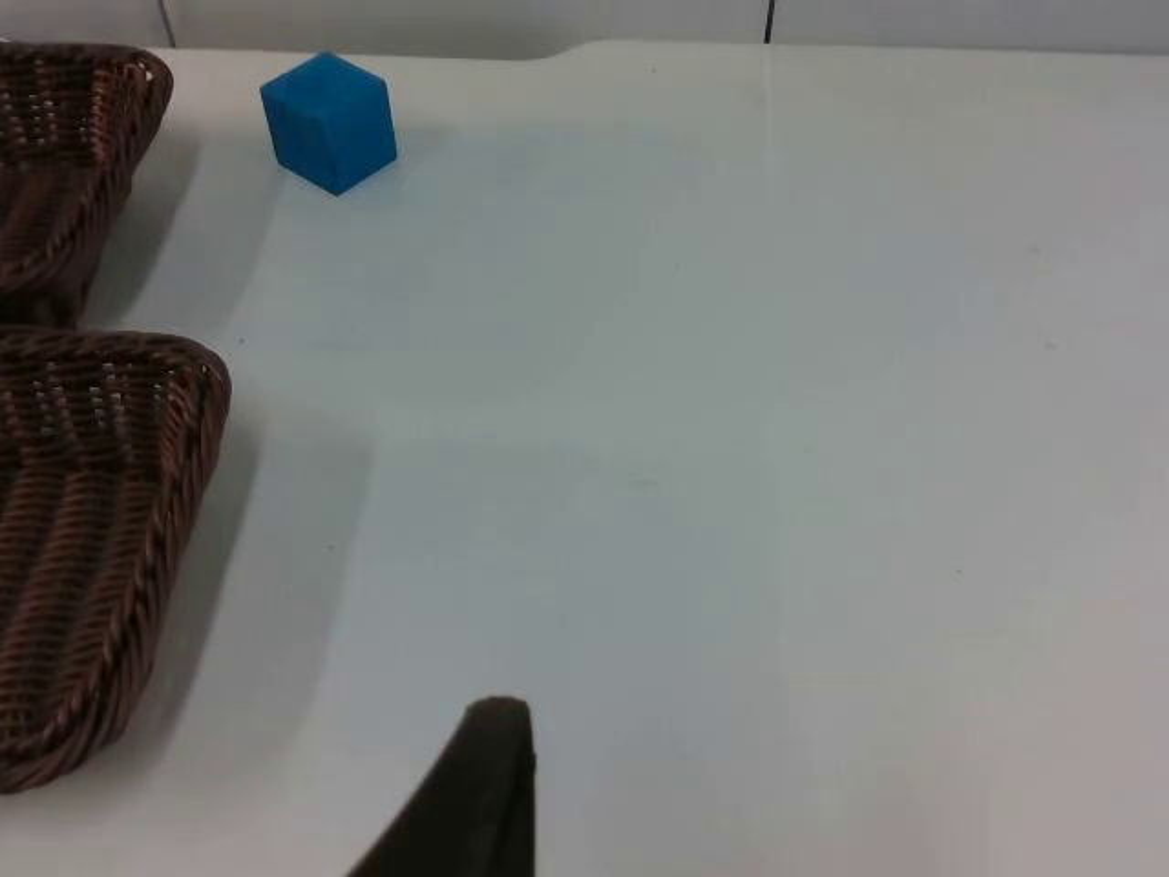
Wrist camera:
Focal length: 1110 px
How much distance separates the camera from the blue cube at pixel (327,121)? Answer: ~0.593m
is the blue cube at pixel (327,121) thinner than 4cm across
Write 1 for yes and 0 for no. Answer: 0
